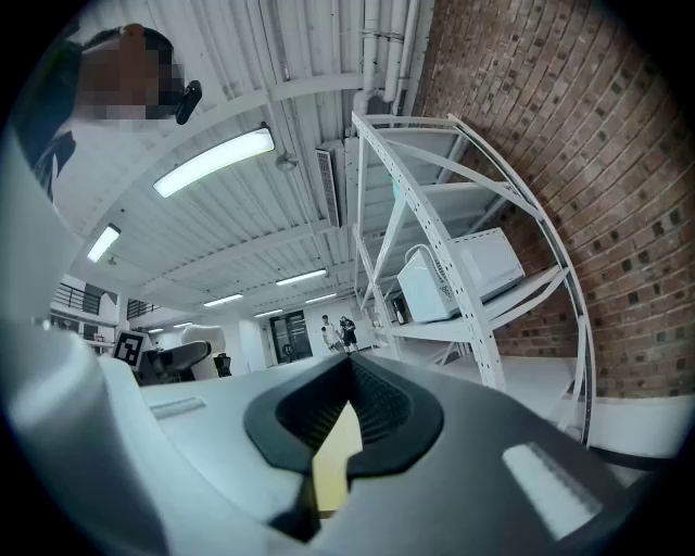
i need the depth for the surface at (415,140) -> roughly 66.1 centimetres
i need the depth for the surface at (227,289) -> roughly 352.8 centimetres
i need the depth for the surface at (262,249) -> roughly 240.5 centimetres
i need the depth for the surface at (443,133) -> roughly 62.5 centimetres
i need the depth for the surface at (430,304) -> roughly 52.4 centimetres
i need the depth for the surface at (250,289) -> roughly 388.9 centimetres
